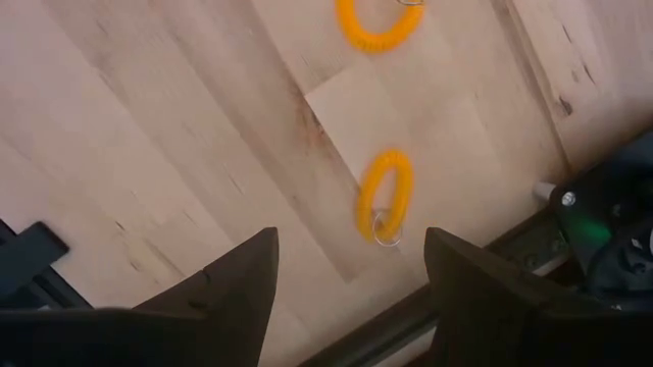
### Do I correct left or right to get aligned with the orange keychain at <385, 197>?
Right

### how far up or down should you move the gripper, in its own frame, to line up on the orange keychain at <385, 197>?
Down: 3.2 centimeters

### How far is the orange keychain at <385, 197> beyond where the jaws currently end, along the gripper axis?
11.5 centimeters

